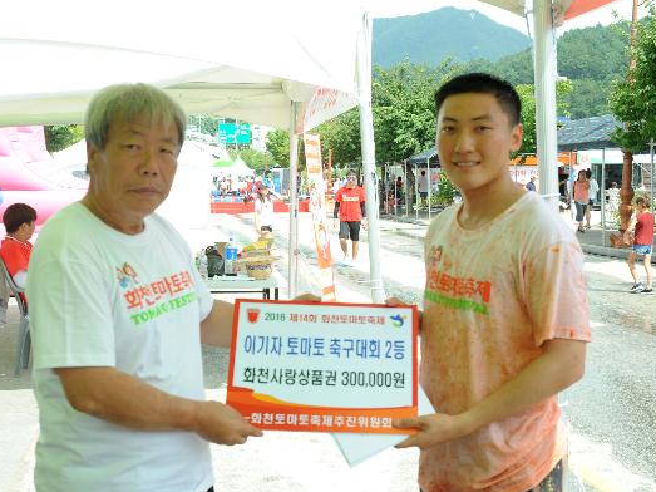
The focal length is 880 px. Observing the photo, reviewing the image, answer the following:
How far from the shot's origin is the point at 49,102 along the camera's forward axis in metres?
8.86

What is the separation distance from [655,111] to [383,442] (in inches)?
799

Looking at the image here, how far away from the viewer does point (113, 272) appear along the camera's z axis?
209cm

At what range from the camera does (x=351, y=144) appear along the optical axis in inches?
2003

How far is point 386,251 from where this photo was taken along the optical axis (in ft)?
71.8

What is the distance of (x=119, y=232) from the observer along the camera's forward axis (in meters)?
2.19

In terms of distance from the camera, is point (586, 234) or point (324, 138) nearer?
point (586, 234)

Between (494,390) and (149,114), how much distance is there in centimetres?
111

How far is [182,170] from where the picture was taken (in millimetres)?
21675

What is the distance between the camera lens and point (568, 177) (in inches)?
1343

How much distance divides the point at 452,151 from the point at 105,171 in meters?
0.90

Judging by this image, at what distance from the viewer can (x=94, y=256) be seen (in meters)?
2.07

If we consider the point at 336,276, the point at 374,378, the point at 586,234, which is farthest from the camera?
the point at 586,234

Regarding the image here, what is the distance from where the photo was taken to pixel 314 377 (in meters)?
2.37

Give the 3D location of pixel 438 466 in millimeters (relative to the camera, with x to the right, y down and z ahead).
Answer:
(299, 598, 2406)

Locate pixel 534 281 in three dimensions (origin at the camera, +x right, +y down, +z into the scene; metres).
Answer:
(0.51, 0.09, 2.19)

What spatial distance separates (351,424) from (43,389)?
31.0 inches

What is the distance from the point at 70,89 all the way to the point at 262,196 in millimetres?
14206

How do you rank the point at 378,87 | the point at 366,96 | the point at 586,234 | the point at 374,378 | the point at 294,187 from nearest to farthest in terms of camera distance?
the point at 374,378 < the point at 366,96 < the point at 294,187 < the point at 586,234 < the point at 378,87

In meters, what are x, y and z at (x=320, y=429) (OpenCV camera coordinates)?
(-0.02, 0.49, 2.35)

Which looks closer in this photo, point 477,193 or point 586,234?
point 477,193

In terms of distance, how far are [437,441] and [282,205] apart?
46.9m

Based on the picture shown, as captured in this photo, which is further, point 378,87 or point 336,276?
point 378,87
